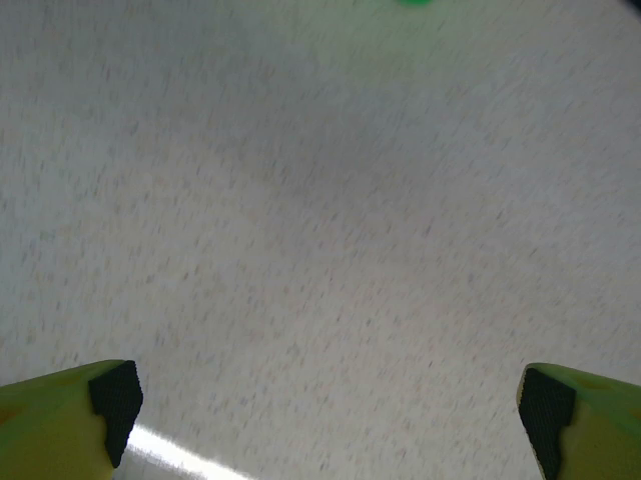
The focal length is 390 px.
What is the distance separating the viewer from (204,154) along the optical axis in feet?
1.047

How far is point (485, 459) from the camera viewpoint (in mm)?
363

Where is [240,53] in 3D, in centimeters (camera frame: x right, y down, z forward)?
(-6.9, -16.2, 33.7)

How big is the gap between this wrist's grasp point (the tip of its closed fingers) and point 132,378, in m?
0.047

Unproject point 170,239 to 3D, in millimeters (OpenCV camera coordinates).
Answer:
(-117, 0, 305)

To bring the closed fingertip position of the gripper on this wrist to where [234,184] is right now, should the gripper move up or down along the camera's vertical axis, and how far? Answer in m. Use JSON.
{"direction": "up", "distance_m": 0.080}

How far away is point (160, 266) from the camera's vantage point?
11.85 inches

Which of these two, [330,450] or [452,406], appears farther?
[452,406]

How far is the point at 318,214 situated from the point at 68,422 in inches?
11.02

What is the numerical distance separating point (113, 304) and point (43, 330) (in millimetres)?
48

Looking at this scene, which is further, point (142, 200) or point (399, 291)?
point (399, 291)

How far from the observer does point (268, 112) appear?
1.110 ft

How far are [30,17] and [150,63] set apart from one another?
8.8cm

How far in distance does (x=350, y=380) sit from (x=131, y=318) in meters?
0.183

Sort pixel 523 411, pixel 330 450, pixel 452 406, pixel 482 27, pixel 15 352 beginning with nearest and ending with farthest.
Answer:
pixel 523 411 → pixel 15 352 → pixel 330 450 → pixel 452 406 → pixel 482 27

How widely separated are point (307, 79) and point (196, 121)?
0.352 feet

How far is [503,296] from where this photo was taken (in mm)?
387

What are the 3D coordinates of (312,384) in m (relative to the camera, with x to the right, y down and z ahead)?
(-0.006, 0.121, 0.325)

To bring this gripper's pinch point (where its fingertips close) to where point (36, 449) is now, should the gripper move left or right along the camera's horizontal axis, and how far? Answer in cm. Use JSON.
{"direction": "left", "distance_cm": 4.8}

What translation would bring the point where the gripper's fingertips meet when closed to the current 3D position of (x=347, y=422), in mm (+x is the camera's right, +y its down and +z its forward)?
(21, 121, 236)

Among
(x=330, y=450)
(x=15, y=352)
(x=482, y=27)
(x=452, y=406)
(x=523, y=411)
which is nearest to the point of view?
(x=523, y=411)

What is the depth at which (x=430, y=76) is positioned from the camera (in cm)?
39.0

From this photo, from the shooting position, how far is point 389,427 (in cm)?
33.9

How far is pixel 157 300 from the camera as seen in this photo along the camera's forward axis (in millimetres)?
298

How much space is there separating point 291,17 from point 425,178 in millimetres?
194

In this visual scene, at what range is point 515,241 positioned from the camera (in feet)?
1.307

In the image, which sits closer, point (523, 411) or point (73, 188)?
point (523, 411)
